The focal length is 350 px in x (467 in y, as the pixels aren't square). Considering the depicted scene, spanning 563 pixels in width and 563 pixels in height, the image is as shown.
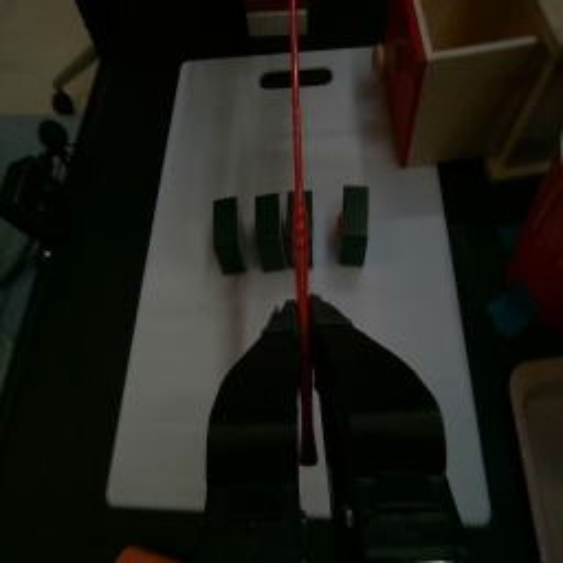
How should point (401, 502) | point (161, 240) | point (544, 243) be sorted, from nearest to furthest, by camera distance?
1. point (401, 502)
2. point (544, 243)
3. point (161, 240)

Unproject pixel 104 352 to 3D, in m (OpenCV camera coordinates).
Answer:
(-0.140, 0.041, 0.267)

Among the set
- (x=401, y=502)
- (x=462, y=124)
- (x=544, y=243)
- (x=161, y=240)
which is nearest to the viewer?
(x=401, y=502)

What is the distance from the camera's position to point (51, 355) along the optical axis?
0.271 metres

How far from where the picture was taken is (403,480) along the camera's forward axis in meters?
0.072

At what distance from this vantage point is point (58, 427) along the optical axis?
251 millimetres

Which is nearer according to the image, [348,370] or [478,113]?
[348,370]

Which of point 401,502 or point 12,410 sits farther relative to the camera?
point 12,410

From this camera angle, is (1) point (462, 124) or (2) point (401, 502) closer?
(2) point (401, 502)

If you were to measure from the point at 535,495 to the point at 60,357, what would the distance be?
1.106 feet

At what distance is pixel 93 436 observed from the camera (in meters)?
0.246

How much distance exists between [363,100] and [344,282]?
5.64 inches

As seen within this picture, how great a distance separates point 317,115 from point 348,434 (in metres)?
0.284

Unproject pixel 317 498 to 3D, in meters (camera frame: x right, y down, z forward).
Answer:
(0.022, 0.103, 0.218)

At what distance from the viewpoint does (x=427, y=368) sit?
0.237 metres

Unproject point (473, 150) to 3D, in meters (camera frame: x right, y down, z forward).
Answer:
(0.153, -0.079, 0.274)

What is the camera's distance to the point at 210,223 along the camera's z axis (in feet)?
0.970

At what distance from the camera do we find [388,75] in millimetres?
307

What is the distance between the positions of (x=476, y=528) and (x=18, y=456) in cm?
31.1

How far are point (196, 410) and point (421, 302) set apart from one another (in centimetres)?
17.3

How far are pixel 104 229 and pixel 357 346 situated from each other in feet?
0.918

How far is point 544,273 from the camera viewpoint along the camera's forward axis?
0.222m

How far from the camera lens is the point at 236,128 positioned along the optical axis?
1.072 ft
